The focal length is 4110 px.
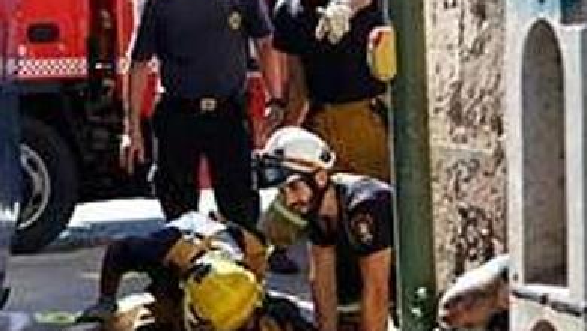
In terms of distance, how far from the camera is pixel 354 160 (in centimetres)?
1875

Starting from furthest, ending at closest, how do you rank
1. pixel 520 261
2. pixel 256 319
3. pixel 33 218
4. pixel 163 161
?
pixel 33 218 > pixel 163 161 > pixel 256 319 > pixel 520 261

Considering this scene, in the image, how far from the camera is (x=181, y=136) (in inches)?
735

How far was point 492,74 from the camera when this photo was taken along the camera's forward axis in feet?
47.2

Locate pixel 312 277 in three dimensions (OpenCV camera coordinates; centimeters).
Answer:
(7, 45, 1636)

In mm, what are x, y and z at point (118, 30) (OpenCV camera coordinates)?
(-1043, -801, 24483)

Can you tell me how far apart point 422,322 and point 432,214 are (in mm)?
557

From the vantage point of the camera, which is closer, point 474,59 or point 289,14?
point 474,59

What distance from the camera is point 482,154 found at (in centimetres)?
1463

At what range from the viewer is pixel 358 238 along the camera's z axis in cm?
1580

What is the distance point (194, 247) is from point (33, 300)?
5.59 m

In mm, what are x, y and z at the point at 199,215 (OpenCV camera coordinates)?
(-381, 204, 16679)

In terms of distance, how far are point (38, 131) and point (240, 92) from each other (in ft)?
17.9

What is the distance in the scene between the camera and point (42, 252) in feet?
78.5

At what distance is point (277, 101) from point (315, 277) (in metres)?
3.21

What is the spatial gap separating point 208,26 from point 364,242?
3.18m

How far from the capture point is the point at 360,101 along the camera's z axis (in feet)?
61.3

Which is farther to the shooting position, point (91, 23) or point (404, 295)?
point (91, 23)

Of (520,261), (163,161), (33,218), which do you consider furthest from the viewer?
(33,218)

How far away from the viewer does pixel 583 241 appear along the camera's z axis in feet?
22.8

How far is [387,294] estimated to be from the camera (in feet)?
52.3

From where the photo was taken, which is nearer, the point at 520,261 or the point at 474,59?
the point at 520,261

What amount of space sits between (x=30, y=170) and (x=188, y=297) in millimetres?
9405
